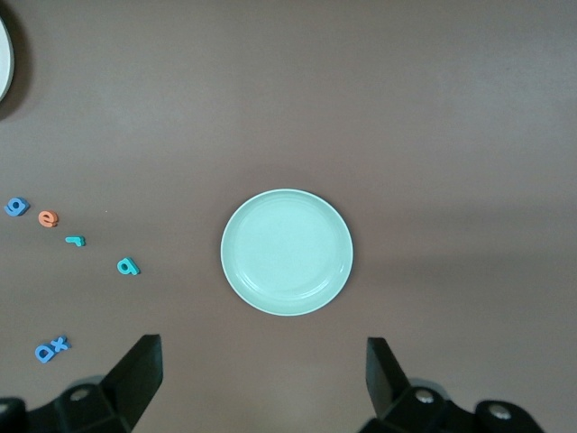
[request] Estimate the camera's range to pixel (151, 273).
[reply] It's 22.4 inches away.
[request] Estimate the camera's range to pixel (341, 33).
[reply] It's 18.8 inches away.
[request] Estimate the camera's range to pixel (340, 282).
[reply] It's 20.9 inches away.
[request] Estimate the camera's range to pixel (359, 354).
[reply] It's 22.6 inches away.
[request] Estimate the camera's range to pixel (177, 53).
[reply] It's 19.5 inches away.
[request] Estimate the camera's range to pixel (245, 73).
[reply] It's 19.5 inches away.
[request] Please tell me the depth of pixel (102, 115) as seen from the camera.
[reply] Its depth is about 20.5 inches.
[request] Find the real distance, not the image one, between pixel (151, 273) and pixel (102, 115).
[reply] approx 10.1 inches
